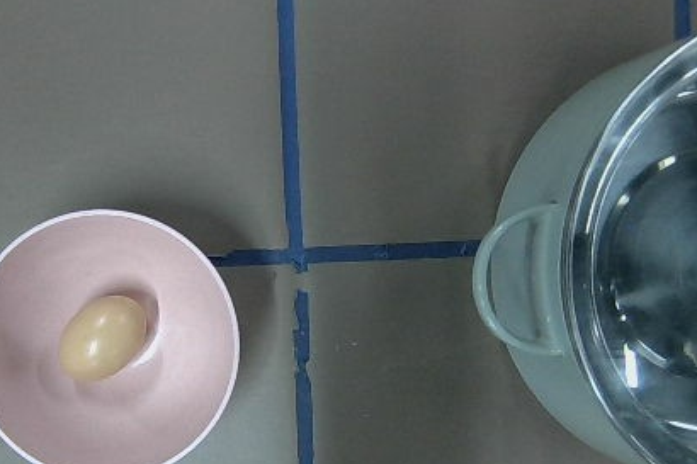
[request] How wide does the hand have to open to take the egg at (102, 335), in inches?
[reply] 2.3 inches
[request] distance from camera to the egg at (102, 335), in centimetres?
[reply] 45.6 centimetres
